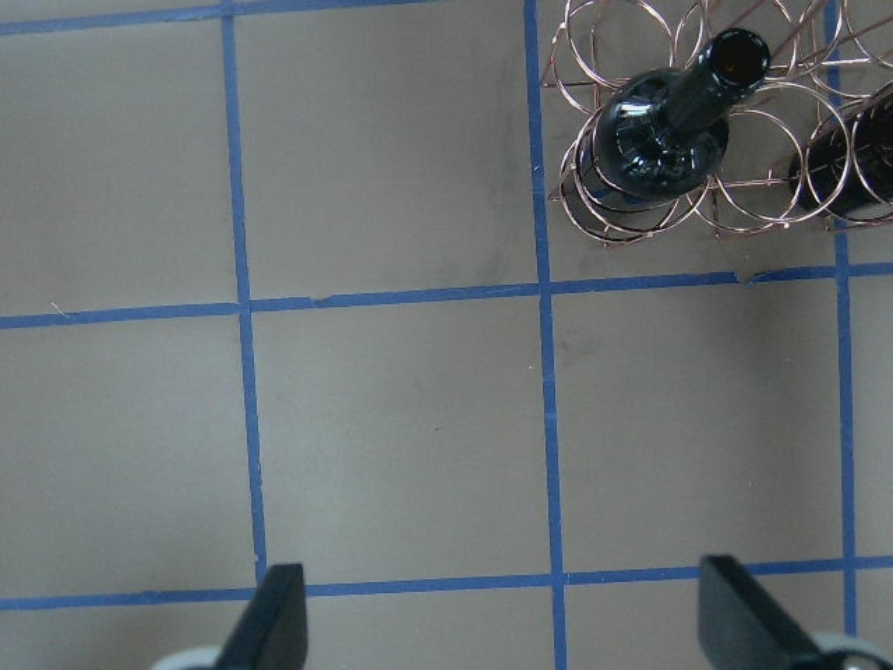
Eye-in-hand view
Relative to the end effector, the black wine bottle at pixel (659, 140) falls on the right.
Measured along the approach axis, the fingertips are short of the black wine bottle at pixel (659, 140) by 19.2 cm.
